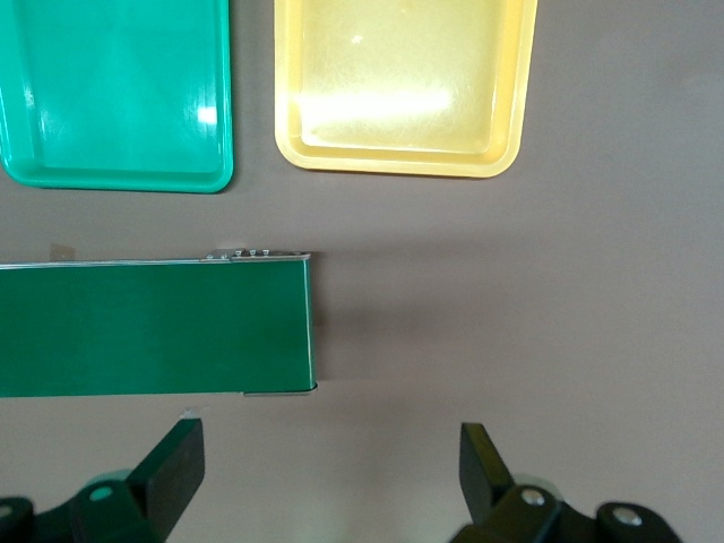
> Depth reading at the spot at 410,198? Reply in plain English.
Somewhere near 20.1 inches.
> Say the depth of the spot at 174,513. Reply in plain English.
5.0 inches or so.
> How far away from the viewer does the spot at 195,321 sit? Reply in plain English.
18.6 inches or so.
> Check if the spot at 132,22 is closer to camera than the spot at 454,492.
Yes
